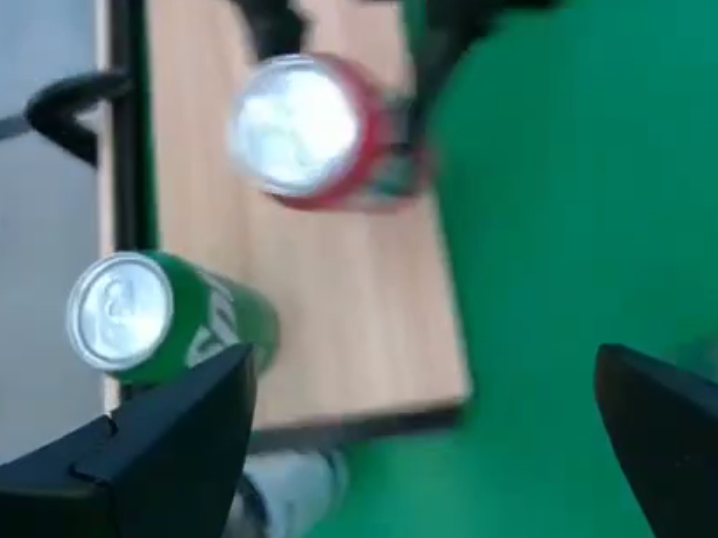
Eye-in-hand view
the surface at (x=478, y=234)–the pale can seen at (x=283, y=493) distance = 22.5cm.
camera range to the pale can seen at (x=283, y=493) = 25.9cm.
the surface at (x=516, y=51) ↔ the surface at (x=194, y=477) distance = 41.6cm.
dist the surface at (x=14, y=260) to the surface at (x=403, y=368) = 150.9cm.
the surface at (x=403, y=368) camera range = 34.7cm.
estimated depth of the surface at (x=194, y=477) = 7.9cm.
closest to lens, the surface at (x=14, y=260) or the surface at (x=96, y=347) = The surface at (x=96, y=347).
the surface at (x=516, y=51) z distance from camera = 42.0cm.
